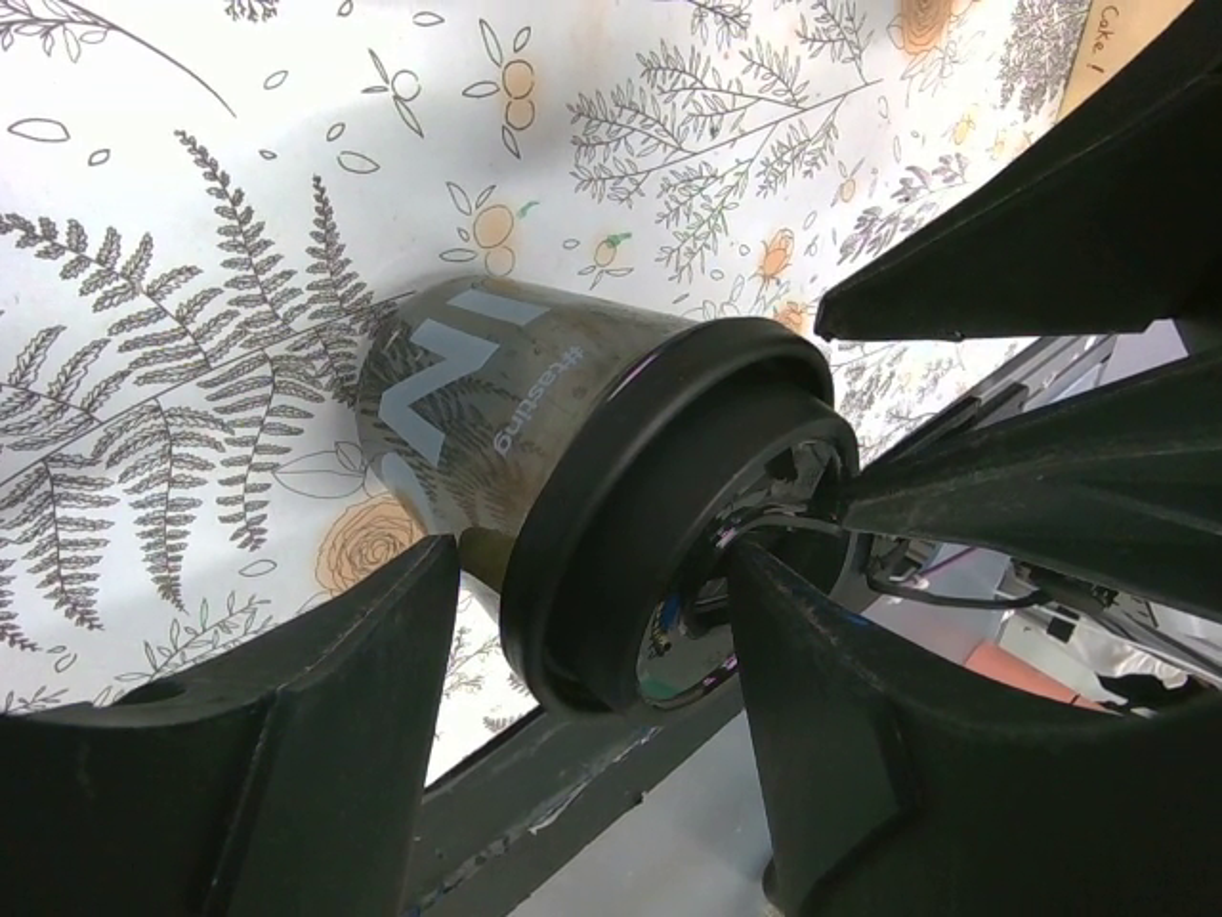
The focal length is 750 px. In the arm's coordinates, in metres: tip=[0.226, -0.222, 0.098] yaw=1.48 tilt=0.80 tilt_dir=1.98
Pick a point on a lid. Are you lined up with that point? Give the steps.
Lid: at (640, 507)
Where the gripper would land if lowered straight down: (589, 556)
Gap right in the picture: about -0.006 m (measured parallel to the ground, though from here the point appears right of the landing spot)
Gap up in the picture: about 0.025 m
Picture right, in the arm's axes = (cos(yaw), sin(yaw)) = (cos(1.48), sin(1.48)) = (0.091, 0.996)
Picture up, in the arm's axes = (-sin(yaw), cos(yaw)) = (-0.996, 0.091)
Move = gap right * picture right + gap up * picture up = -0.006 * (0.091, 0.996) + 0.025 * (-0.996, 0.091) = (-0.025, -0.004) m
Goal = tip + move = (0.226, -0.222) + (-0.025, -0.004) = (0.201, -0.226) m
Distance to move = sqrt((-0.025)^2 + (-0.004)^2) = 0.025 m
Lined up (within 0.02 m)? 0.025 >= 0.02, so no
